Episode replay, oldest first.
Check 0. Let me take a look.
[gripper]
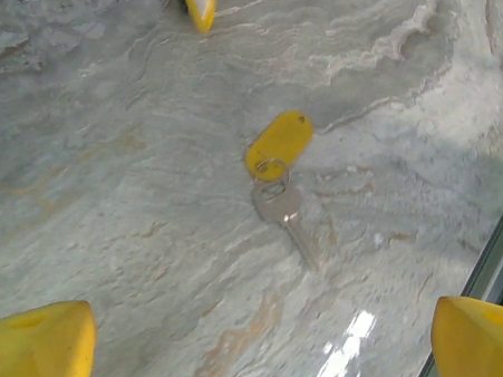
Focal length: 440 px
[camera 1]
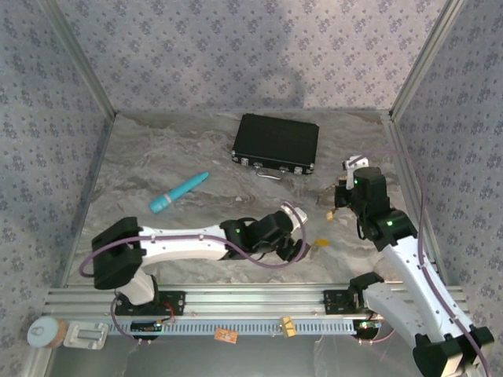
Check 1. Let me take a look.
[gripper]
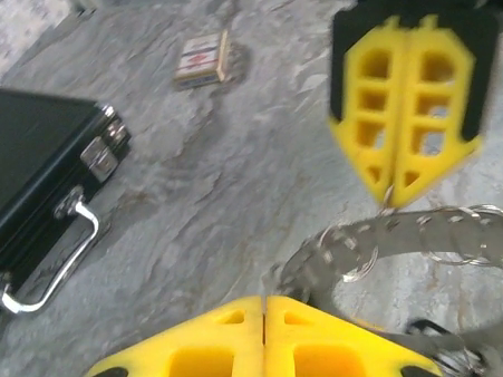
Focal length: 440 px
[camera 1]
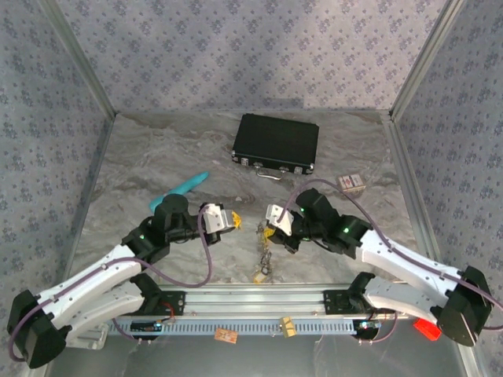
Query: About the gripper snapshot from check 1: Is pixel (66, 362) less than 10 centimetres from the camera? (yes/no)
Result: no
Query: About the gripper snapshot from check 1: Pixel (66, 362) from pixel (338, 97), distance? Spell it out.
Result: thirty centimetres
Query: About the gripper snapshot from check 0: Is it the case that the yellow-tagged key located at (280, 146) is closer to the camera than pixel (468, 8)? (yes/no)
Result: yes
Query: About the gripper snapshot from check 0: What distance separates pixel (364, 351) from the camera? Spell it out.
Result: twenty-two centimetres
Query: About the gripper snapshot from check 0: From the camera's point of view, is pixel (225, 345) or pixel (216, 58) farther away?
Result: pixel (216, 58)
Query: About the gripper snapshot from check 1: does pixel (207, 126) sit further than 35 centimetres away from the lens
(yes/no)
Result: yes
